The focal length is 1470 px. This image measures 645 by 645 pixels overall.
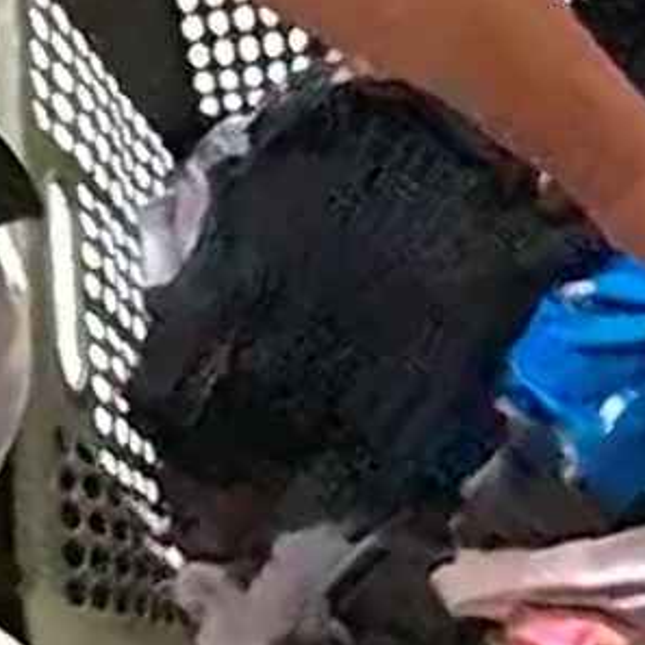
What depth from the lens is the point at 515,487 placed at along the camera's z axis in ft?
2.213

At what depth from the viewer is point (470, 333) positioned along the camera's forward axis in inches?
27.53

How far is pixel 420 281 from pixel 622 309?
3.84 inches

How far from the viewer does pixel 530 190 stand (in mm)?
688

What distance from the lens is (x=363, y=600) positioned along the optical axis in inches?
28.14

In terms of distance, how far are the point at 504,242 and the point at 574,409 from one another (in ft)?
0.290

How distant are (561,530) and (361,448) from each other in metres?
0.107

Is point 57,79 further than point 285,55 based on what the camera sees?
No

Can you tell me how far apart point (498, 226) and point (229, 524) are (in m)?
0.202

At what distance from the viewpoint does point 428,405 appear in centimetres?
70.3

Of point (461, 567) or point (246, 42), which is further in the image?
point (246, 42)

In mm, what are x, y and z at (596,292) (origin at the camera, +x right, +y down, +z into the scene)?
(124, -14, 674)

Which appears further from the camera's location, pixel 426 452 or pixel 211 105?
pixel 211 105

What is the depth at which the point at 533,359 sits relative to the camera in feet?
2.238

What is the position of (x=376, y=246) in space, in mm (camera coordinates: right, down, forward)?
(26, -37, 710)

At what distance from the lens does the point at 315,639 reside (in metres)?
0.719

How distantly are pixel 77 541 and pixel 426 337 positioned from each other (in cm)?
19.7

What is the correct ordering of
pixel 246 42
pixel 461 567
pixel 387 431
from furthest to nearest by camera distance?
1. pixel 246 42
2. pixel 387 431
3. pixel 461 567

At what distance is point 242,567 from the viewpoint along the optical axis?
0.740 metres

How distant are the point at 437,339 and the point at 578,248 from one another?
7.9 centimetres

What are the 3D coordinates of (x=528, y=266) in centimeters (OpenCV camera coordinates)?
(9.6, -2.7, 69.0)

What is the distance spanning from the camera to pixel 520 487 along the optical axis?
26.52 inches

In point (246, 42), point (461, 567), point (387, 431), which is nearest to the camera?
point (461, 567)
